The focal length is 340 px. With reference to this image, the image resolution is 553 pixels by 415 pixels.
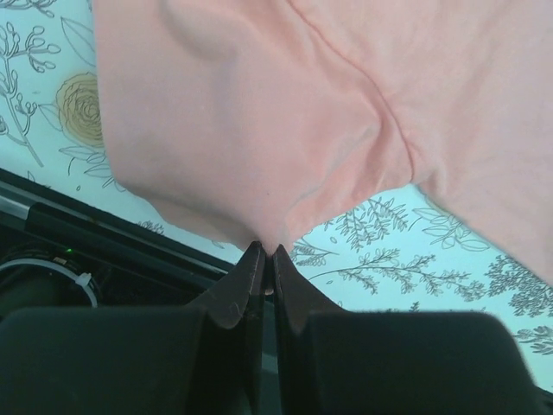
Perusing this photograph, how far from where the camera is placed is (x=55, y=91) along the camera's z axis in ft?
0.575

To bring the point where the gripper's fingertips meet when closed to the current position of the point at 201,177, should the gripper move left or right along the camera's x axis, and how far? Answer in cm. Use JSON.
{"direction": "left", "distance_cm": 3.6}

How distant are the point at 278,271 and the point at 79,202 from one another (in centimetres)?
15.4

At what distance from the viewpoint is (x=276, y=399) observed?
281 millimetres

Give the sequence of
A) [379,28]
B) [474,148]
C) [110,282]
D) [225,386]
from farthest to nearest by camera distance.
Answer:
[110,282]
[474,148]
[379,28]
[225,386]

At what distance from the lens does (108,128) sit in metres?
0.179

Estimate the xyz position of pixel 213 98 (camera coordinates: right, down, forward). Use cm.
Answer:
(-2.8, -5.6, 16.8)

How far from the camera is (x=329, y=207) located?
7.93 inches

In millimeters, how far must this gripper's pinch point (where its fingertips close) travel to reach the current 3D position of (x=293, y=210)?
55

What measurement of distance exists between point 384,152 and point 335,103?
0.129 ft

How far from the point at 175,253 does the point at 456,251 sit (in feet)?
0.612

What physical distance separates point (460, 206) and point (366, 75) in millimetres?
102

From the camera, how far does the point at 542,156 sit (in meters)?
0.198

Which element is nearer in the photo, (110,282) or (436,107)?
(436,107)

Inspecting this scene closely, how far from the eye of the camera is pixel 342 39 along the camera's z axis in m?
0.168

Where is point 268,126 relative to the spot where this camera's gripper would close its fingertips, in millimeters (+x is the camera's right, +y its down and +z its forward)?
(1, -61, 23)

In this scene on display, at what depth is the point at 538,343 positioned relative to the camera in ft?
0.869

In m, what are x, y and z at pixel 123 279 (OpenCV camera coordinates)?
(-0.097, 0.046, 0.225)

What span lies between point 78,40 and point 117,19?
26 millimetres

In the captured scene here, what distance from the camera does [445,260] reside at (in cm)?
22.8

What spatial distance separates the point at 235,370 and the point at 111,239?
176 mm

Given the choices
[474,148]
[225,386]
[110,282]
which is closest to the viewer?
[225,386]

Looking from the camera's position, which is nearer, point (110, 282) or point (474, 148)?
point (474, 148)

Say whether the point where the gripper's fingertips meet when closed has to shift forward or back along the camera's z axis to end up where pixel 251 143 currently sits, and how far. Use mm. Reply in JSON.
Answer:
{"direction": "forward", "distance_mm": 25}

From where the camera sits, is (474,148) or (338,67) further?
(474,148)

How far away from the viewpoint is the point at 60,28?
0.535 ft

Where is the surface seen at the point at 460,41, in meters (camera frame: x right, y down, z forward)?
(0.097, -0.086, 0.170)
